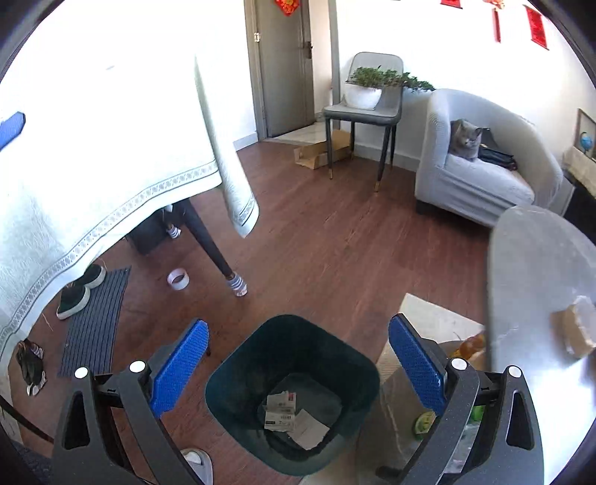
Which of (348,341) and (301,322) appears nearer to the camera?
(301,322)

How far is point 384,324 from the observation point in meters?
0.642

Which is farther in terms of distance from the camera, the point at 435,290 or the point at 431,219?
the point at 431,219

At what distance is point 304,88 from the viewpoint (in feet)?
6.921

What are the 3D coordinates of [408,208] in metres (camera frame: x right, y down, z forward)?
(0.577, -0.222, 1.076)

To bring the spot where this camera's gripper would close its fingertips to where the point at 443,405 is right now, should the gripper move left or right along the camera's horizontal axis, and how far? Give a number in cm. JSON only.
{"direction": "right", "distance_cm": 4.6}

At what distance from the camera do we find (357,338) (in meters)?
0.620

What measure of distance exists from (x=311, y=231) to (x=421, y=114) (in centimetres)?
107.3

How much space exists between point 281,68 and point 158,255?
2.096 meters

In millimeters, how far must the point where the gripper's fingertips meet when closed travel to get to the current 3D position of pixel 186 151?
356

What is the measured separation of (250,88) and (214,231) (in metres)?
1.559

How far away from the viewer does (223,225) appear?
41.80 inches

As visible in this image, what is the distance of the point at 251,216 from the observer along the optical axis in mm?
499

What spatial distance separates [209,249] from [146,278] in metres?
0.494

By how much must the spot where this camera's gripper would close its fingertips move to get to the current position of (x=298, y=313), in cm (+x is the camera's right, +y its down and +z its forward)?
(0.1, 15.7, 56.9)

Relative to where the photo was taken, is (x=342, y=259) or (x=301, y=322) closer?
(x=301, y=322)

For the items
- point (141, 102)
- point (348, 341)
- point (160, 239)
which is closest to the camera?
point (141, 102)

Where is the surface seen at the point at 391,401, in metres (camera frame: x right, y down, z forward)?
(0.196, 0.310, 0.371)

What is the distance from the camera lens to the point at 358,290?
0.748m

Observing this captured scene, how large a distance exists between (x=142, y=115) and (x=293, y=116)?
2.329 metres

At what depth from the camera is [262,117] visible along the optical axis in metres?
1.929

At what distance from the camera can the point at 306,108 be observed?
2.274 meters

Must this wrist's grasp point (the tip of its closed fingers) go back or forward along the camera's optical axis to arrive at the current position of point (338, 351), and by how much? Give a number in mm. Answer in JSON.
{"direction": "forward", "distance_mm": 226}

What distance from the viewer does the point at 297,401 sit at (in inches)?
19.00

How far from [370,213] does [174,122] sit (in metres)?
0.943

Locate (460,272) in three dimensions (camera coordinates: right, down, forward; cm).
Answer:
(66.3, 8.3, 75.2)

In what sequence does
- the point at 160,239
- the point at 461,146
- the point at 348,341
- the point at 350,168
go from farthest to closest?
the point at 350,168 → the point at 160,239 → the point at 461,146 → the point at 348,341
